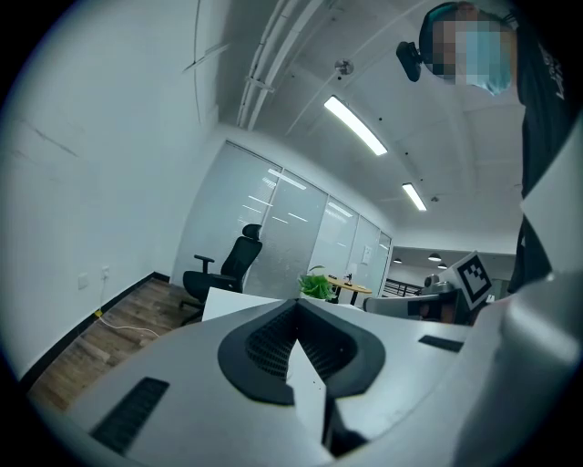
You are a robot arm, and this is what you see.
| pixel column 175, row 313 range from camera | 1.1 metres |
| closer to viewer pixel column 385, row 133 vs pixel column 416, row 259 | pixel column 385, row 133 |
| pixel column 240, row 140 depth | 2.0 metres |
| estimated 3D distance, pixel column 175, row 313 to pixel column 240, row 140 | 2.6 metres |
